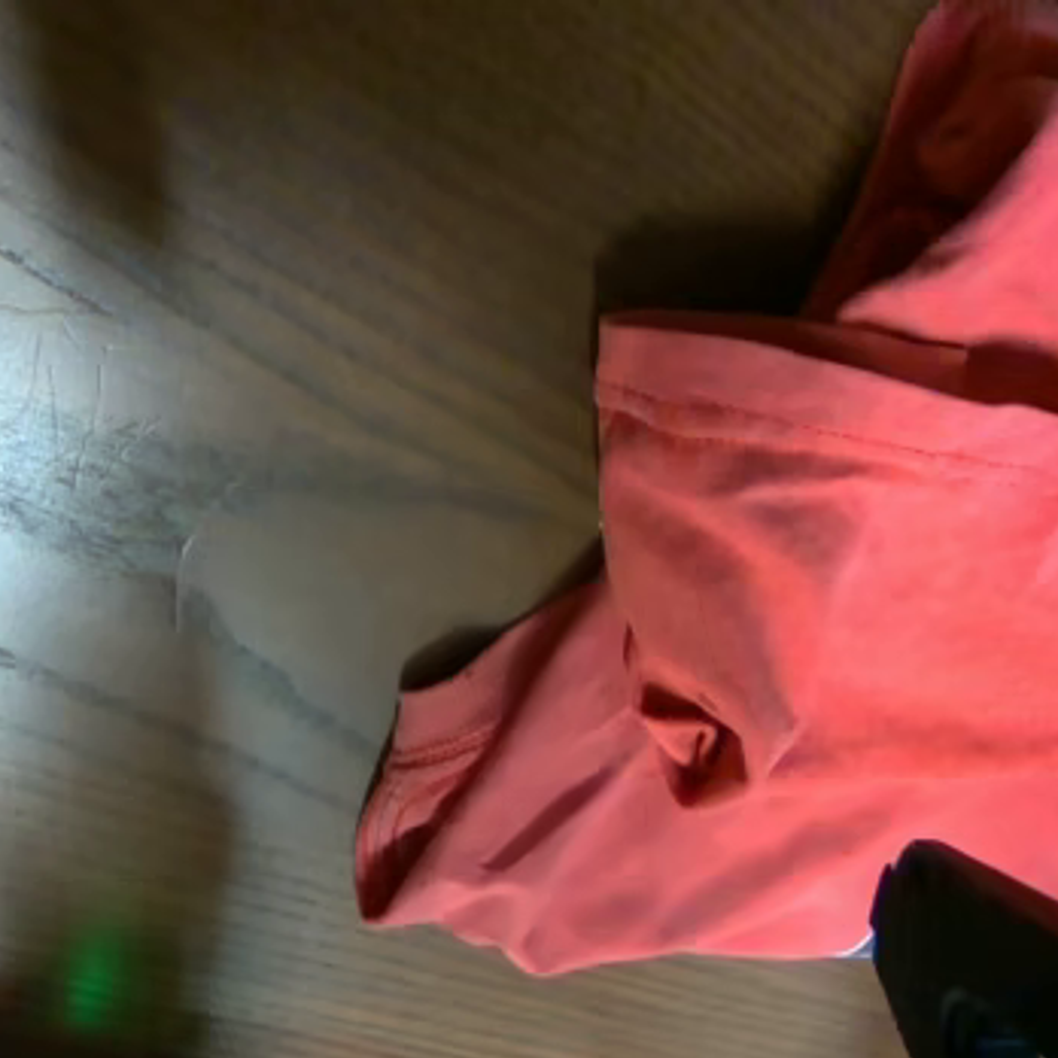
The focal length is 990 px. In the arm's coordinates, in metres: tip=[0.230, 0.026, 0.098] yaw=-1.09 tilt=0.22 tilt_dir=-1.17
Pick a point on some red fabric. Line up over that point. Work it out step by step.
Red fabric: pixel (974, 621)
Spot straight below the gripper: (280, 464)
Error right in the picture ≈ 0.158 m
Error up in the picture ≈ -0.044 m
Picture right, in the arm's axes = (cos(yaw), sin(yaw)) = (cos(-1.09), sin(-1.09)) = (0.462, -0.887)
Picture up, in the arm's axes = (-sin(yaw), cos(yaw)) = (0.887, 0.462)
Move = error right × picture right + error up × picture up = 0.158 × (0.462, -0.887) + (-0.044) × (0.887, 0.462) = (0.034, -0.160) m
Goal = tip + move = (0.230, 0.026) + (0.034, -0.160) = (0.264, -0.134) m
Distance to move = √(0.034² + (-0.160)²) = 0.164 m
Lined up before moving (within 0.02 m)? 0.164 ≥ 0.02, so no
